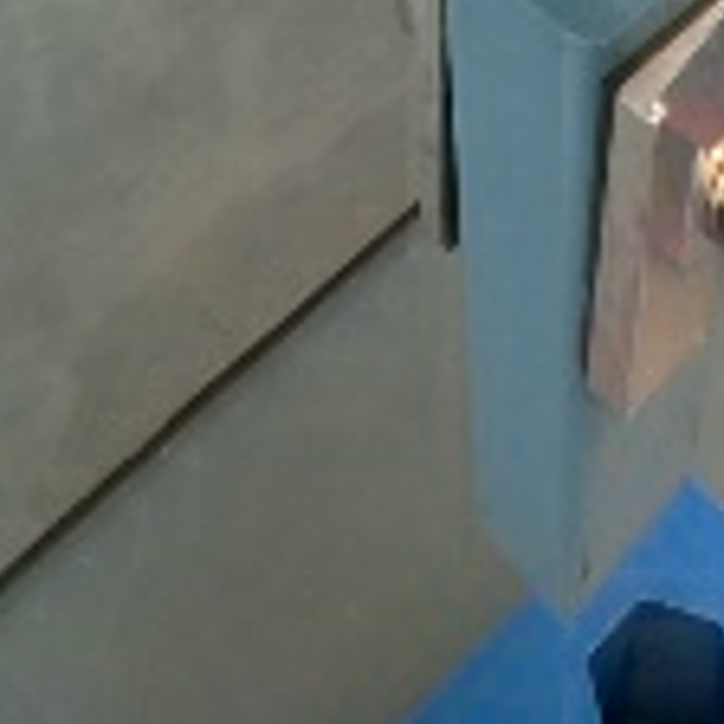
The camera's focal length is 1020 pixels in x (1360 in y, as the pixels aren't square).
What's the distance from my viewpoint to the spot at [151, 319]?
Answer: 39.2 centimeters
closer one? the spot at [552, 281] / the spot at [326, 468]
Answer: the spot at [552, 281]
Work out how far the spot at [151, 319] is from the spot at [268, 294].
Answer: 4.7 centimeters
How far from the camera would you say the spot at [203, 261] is?
Answer: 40.3 centimeters
how far away is the spot at [287, 229] from the camera in this shot
Answer: 42.0 centimeters
What's the distance to the spot at [268, 294] from the camera position?
Answer: 41.4 centimeters
